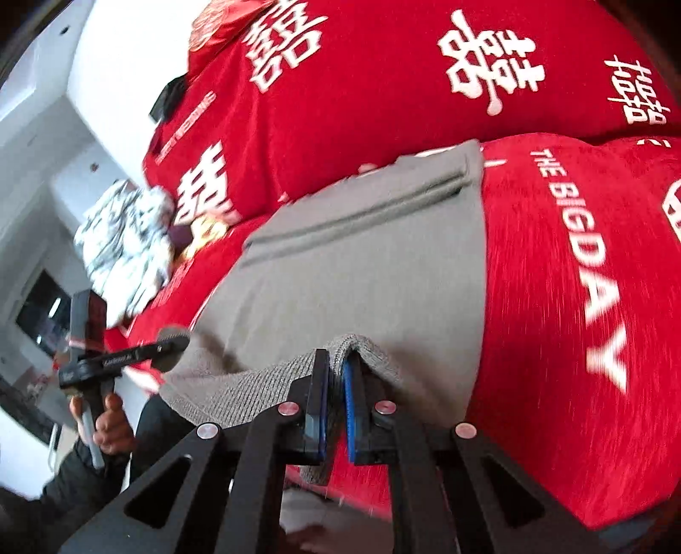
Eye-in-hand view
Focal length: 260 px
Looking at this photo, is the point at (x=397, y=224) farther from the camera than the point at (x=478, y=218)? yes
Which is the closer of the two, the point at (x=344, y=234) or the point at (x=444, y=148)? the point at (x=344, y=234)
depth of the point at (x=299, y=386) 9.3 cm
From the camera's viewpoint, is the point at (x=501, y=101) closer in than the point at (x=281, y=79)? yes
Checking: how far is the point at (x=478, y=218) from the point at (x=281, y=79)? 53.7 cm
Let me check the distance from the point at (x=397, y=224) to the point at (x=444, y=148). 28.3 cm
